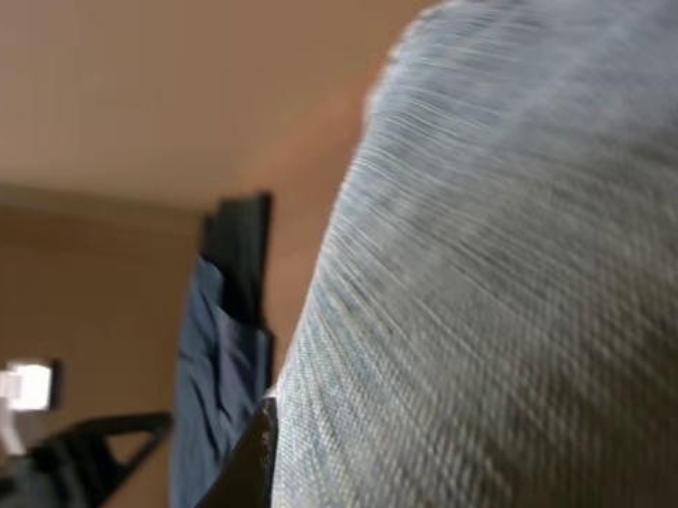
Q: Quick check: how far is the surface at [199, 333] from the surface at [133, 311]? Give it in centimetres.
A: 33.1
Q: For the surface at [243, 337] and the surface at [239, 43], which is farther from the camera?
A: surface at [243, 337]
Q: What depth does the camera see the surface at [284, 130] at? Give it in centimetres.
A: 49.8
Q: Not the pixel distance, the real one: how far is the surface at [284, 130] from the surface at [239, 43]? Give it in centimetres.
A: 16.3
